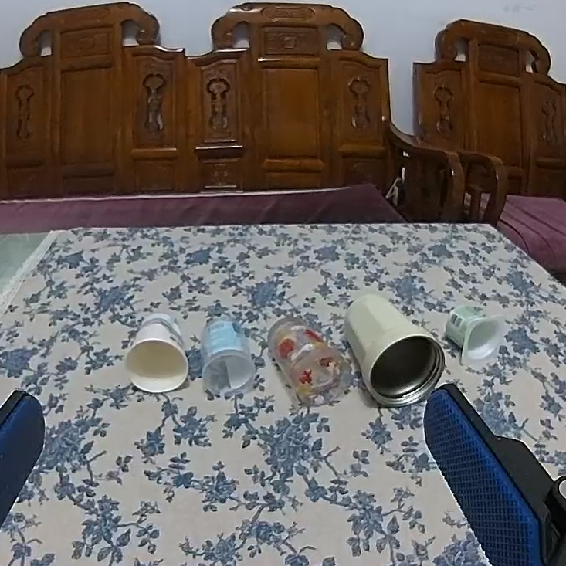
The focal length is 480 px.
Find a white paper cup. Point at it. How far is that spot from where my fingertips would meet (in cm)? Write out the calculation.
Where the fingertips would meet: at (235, 382), depth ≈ 13.1 cm
White paper cup: at (157, 354), depth ≈ 51.2 cm
Ahead = object depth − fingertip depth = 51.2 − 13.1 = 38.1 cm
Right of the fingertips ≈ -8.6 cm
Down from the fingertips ≈ 7.0 cm
Straight-line distance = √(ahead² + right² + down²) = √(38.1² + (-8.6)² + 7.0²) = 39.7 cm
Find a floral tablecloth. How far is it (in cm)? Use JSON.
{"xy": [237, 522], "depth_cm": 36.3}
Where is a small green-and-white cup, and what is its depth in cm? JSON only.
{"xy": [476, 330], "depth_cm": 54.1}
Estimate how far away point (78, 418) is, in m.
0.48
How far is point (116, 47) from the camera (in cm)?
150.5
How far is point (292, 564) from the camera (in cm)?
32.2
